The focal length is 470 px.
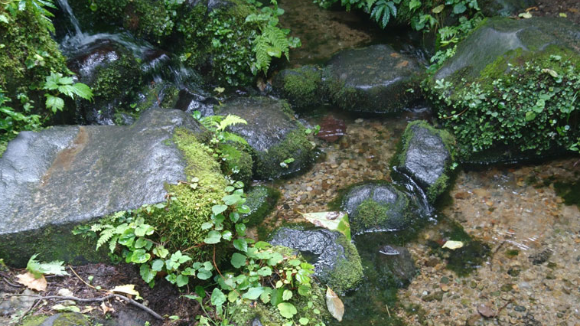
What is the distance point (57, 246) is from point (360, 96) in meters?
3.87

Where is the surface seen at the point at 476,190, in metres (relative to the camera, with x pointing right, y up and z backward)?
(1.98, -0.29, -4.93)

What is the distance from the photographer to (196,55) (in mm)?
6352

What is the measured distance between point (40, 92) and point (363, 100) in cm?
360

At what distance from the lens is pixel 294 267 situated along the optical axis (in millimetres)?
3422

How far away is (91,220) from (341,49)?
181 inches

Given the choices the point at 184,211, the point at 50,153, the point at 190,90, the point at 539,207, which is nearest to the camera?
the point at 184,211

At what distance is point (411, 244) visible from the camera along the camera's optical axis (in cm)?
446

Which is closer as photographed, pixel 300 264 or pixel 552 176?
pixel 300 264

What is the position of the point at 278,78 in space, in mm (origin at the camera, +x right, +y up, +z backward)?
(-143, 1131, -6233)

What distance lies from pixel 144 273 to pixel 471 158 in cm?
372

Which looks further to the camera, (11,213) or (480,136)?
(480,136)

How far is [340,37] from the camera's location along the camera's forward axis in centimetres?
710

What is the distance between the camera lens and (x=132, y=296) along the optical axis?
10.6 ft

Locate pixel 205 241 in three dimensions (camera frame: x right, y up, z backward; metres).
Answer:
(-0.57, -0.53, -3.19)

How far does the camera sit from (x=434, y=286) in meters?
4.08

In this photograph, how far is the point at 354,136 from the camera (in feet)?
18.7

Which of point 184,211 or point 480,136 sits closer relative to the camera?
point 184,211

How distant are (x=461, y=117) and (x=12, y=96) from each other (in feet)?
14.7

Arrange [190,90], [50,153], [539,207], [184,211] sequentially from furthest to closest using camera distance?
[190,90], [539,207], [50,153], [184,211]

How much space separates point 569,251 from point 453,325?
1396mm

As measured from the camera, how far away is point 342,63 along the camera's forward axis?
625 cm

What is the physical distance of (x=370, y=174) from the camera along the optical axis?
17.0 feet
